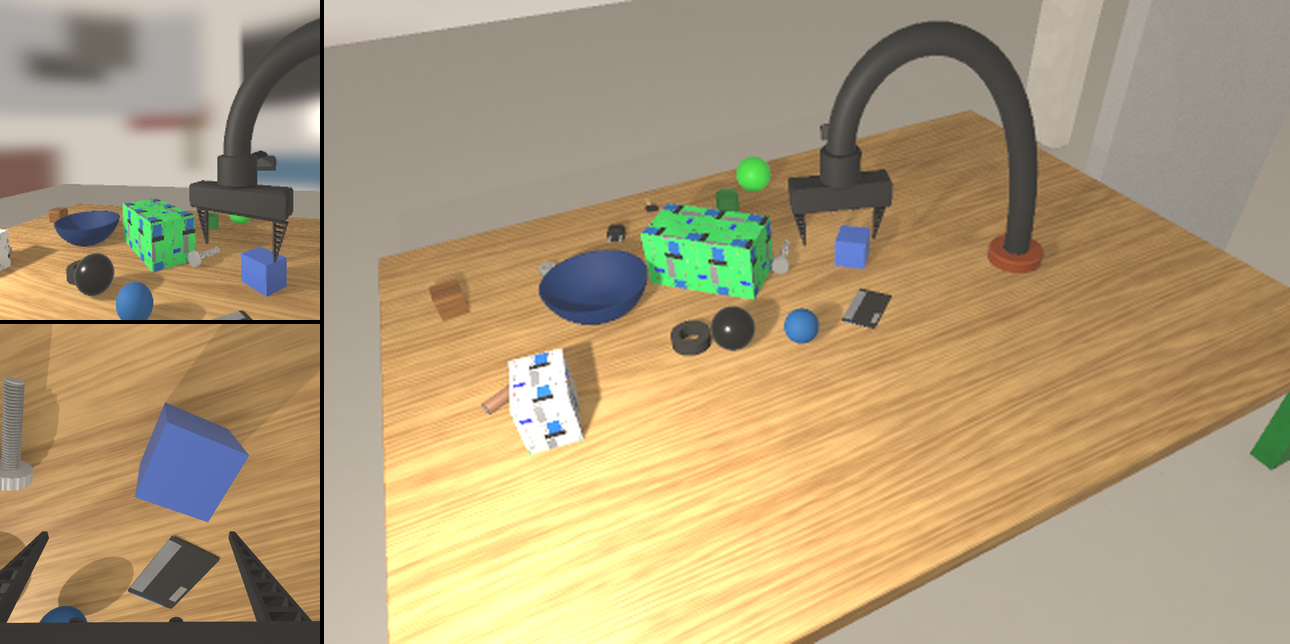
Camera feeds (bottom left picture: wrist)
Query: Say the depth of the bolt at <12, 437>. Roughly is fine. Reply in plain English.
Result: Looks like 7 inches.
Query: The block at <189, 464> — depth? Roughly is fine. Reply in plain English.
Result: Looks like 6 inches.
Query: Which is closer to where the photo was taken from, point <153, 518> or point <150, 583>? Reply in plain English.
Result: It's point <153, 518>.
Query: Is the card at <173, 572> or point <78, 493> the nearer one? Reply in plain English.
Result: Point <78, 493> is closest.
